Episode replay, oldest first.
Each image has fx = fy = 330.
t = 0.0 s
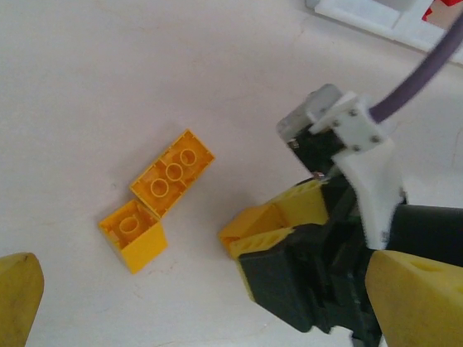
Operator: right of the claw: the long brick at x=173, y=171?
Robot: No.
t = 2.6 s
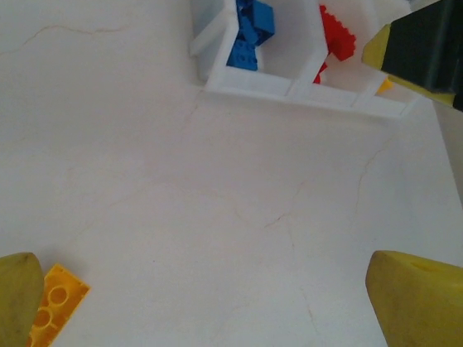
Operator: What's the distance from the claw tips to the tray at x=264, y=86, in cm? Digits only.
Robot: 28.5
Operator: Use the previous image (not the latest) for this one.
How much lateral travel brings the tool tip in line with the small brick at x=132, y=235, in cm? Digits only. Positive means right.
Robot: -4.6
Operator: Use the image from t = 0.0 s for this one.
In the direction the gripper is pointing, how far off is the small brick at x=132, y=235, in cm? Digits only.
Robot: 9.9
